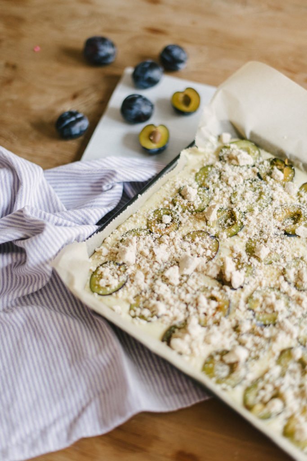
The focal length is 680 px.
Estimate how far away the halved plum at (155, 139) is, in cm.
82.6
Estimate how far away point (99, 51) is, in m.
0.907
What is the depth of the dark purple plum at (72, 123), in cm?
84.8
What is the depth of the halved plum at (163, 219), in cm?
73.8
